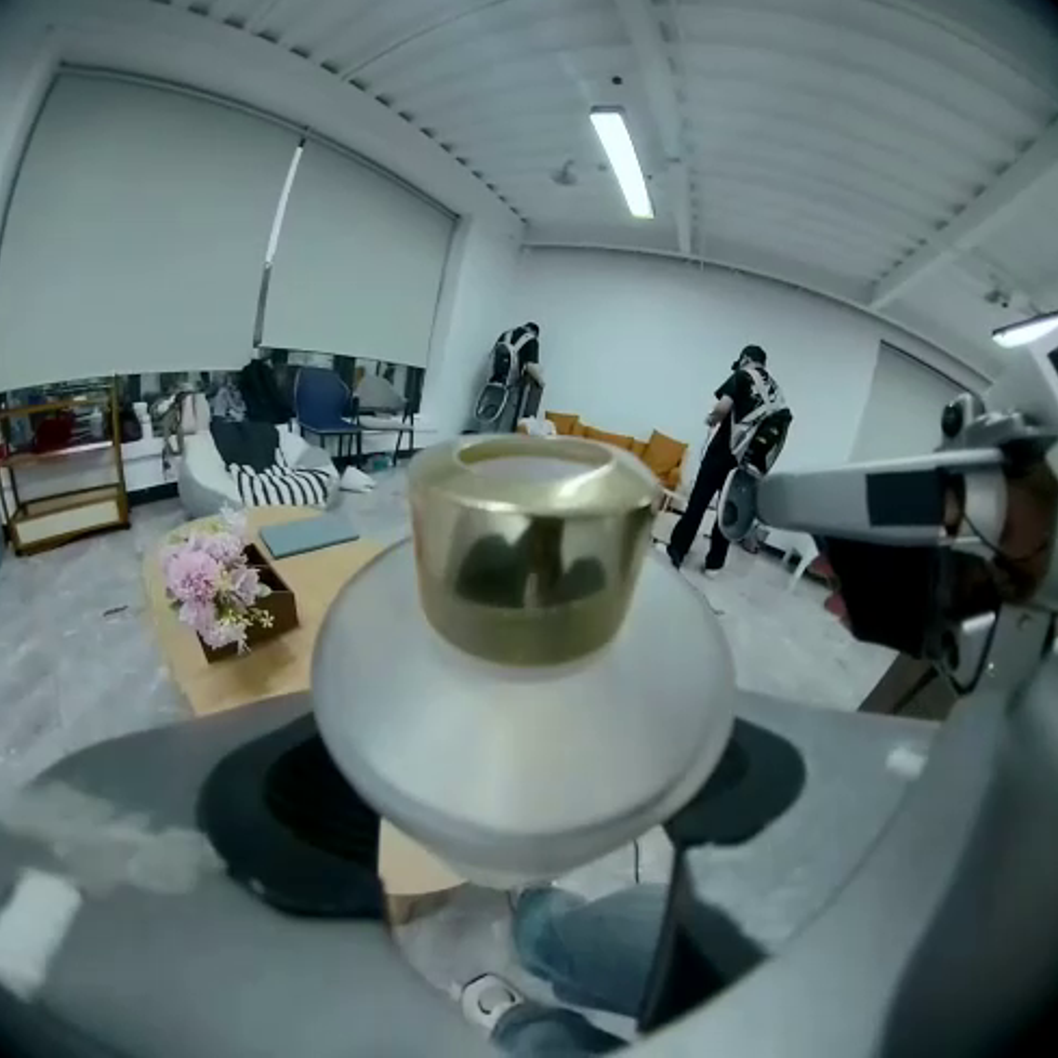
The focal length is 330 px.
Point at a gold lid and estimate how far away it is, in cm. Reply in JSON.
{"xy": [526, 537], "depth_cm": 6.7}
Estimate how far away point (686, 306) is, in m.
2.641
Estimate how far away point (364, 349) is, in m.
2.519
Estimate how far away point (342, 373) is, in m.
2.472
